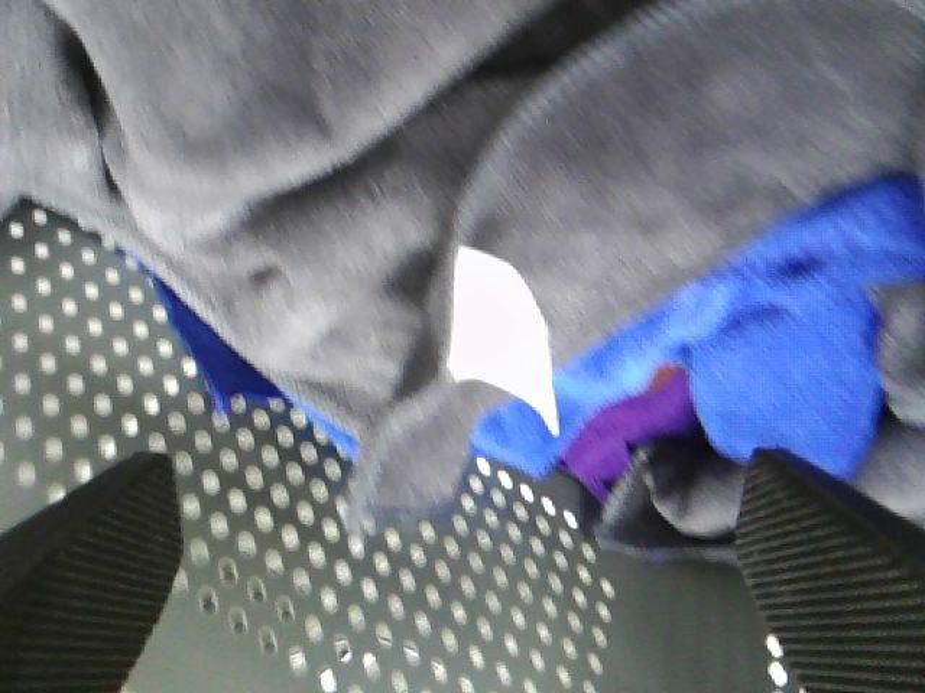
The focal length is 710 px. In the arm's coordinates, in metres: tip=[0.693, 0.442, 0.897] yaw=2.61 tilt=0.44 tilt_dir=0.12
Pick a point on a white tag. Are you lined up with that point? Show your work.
White tag: pixel (497, 331)
Spot straight below the gripper: (564, 273)
Error right in the picture ~ -0.011 m
Error up in the picture ~ -0.007 m
Picture right, in the arm's axes = (cos(yaw), sin(yaw)) = (cos(2.61), sin(2.61)) = (-0.862, 0.507)
Picture up, in the arm's axes = (-sin(yaw), cos(yaw)) = (-0.507, -0.862)
Move = error right * picture right + error up * picture up = -0.011 * (-0.862, 0.507) + (-0.007) * (-0.507, -0.862) = (0.013, 0.000) m
Target = tip + move = (0.693, 0.442) + (0.013, 0.000) = (0.706, 0.442) m
Distance to move = sqrt(0.013**2 + 0.000**2) = 0.013 m
Lined up (within 0.02 m)? 0.013 < 0.02, so yes
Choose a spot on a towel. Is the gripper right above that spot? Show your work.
Towel: pixel (291, 217)
Spot straight below the gripper: (564, 273)
Error right in the picture ~ -0.068 m
Error up in the picture ~ 0.010 m
Picture right, in the arm's axes = (cos(yaw), sin(yaw)) = (cos(2.61), sin(2.61)) = (-0.862, 0.507)
Picture up, in the arm's axes = (-sin(yaw), cos(yaw)) = (-0.507, -0.862)
Move = error right * picture right + error up * picture up = -0.068 * (-0.862, 0.507) + 0.010 * (-0.507, -0.862) = (0.054, -0.043) m
Target = tip + move = (0.693, 0.442) + (0.054, -0.043) = (0.747, 0.399) m
Distance to move = sqrt(0.054**2 + (-0.043)**2) = 0.069 m
Lined up (within 0.02 m)? 0.069 >= 0.02, so no
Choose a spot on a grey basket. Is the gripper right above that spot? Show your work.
Grey basket: pixel (291, 565)
Spot straight below the gripper: (564, 273)
Error right in the picture ~ -0.074 m
Error up in the picture ~ -0.115 m
Picture right, in the arm's axes = (cos(yaw), sin(yaw)) = (cos(2.61), sin(2.61)) = (-0.862, 0.507)
Picture up, in the arm's axes = (-sin(yaw), cos(yaw)) = (-0.507, -0.862)
Move = error right * picture right + error up * picture up = -0.074 * (-0.862, 0.507) + (-0.115) * (-0.507, -0.862) = (0.122, 0.062) m
Target = tip + move = (0.693, 0.442) + (0.122, 0.062) = (0.815, 0.504) m
Distance to move = sqrt(0.122**2 + 0.062**2) = 0.137 m
Lined up (within 0.02 m)? 0.137 >= 0.02, so no
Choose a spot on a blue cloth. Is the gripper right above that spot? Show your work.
Blue cloth: pixel (766, 361)
Spot straight below the gripper: (564, 273)
Error right in the picture ~ 0.055 m
Error up in the picture ~ -0.029 m
Picture right, in the arm's axes = (cos(yaw), sin(yaw)) = (cos(2.61), sin(2.61)) = (-0.862, 0.507)
Picture up, in the arm's axes = (-sin(yaw), cos(yaw)) = (-0.507, -0.862)
Move = error right * picture right + error up * picture up = 0.055 * (-0.862, 0.507) + (-0.029) * (-0.507, -0.862) = (-0.033, 0.053) m
Target = tip + move = (0.693, 0.442) + (-0.033, 0.053) = (0.660, 0.495) m
Distance to move = sqrt((-0.033)**2 + 0.053**2) = 0.062 m
Lined up (within 0.02 m)? 0.062 >= 0.02, so no
